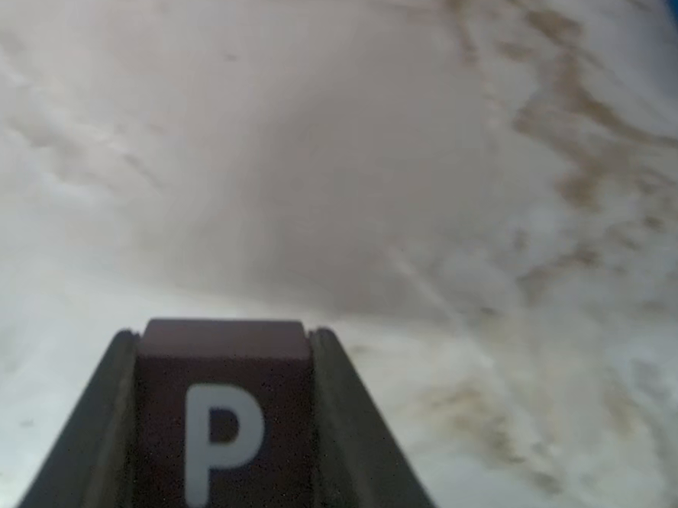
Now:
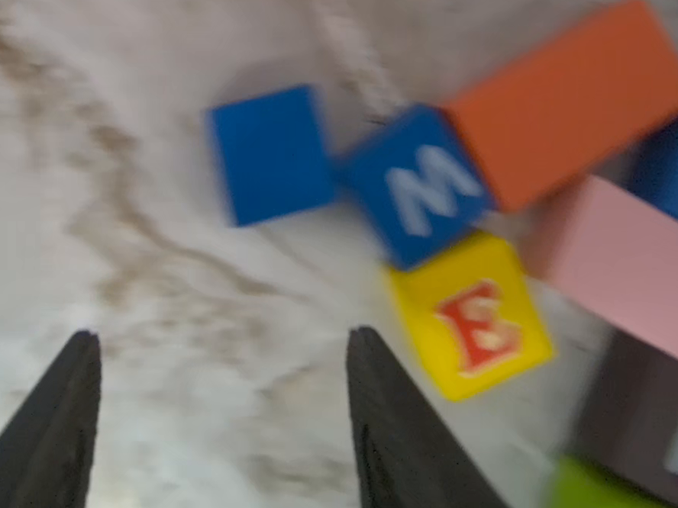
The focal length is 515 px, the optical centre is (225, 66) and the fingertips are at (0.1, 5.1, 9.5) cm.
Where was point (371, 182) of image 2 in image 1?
out of view
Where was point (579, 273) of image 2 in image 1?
out of view
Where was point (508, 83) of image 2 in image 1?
out of view
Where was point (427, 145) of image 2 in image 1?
out of view
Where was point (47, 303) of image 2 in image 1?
[503, 208]
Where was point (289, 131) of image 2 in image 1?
out of view
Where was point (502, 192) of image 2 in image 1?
out of view
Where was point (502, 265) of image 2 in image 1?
out of view
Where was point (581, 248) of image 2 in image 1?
out of view
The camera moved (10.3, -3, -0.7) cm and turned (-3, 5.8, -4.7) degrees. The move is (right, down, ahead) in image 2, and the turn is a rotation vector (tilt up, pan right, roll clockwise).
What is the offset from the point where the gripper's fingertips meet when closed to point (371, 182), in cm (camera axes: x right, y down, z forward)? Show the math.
Same point in image 1: out of view, so can't triangulate
Depth by eye: about 13.2 cm
Right of the camera: about 3.7 cm
Down from the camera: about 2.8 cm
From the fingertips = (right, down, depth) - fingertips = (3.7, 2.8, 13.2) - (0.1, 5.1, 9.5) = (3.6, -2.3, 3.7) cm
Would closing now pinch that exact spot? no
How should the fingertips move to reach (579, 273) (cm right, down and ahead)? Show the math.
Same point in image 1: out of view, so can't triangulate
Depth by eye: about 13.1 cm
Right of the camera: about 9.0 cm
Down from the camera: about 4.9 cm
From the fingertips = (right, down, depth) - fingertips = (9.0, 4.9, 13.1) - (0.1, 5.1, 9.5) = (8.9, -0.2, 3.6) cm
Would closing now pinch that exact spot? no
